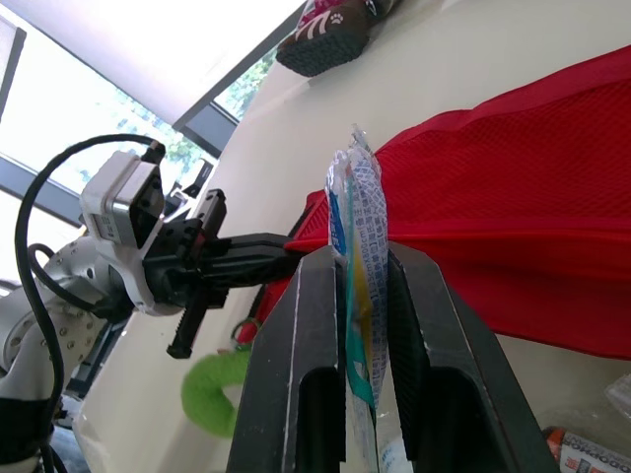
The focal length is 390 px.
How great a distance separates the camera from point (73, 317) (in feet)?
0.912

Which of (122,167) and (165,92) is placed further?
(165,92)

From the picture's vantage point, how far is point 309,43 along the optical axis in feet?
1.679

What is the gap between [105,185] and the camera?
0.695ft

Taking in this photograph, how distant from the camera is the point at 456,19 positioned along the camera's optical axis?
1.235ft

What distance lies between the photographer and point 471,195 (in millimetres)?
221

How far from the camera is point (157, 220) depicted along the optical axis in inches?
10.04

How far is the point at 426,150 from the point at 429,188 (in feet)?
0.115

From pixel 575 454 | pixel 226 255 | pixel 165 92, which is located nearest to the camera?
pixel 575 454

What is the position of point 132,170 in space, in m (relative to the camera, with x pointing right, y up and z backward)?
(-0.109, 0.040, -0.227)

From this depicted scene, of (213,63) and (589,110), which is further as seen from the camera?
(213,63)

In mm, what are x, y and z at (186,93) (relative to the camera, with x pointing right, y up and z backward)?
(-407, 451, -1197)

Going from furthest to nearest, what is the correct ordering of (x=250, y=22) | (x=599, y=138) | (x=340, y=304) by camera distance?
1. (x=250, y=22)
2. (x=599, y=138)
3. (x=340, y=304)

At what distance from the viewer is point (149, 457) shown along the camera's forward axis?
14.77 inches

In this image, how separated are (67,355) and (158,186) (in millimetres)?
144

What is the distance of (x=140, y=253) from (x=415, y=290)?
0.738ft

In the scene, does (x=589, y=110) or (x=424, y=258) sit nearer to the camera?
(x=424, y=258)

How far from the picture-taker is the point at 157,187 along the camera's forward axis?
0.790ft

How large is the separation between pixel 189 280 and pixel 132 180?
7.6 centimetres

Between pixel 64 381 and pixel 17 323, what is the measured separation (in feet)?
0.170

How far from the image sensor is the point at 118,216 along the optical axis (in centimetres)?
21.3

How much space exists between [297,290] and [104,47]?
4.561 feet

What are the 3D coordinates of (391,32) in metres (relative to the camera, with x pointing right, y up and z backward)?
(0.091, 0.253, -0.472)
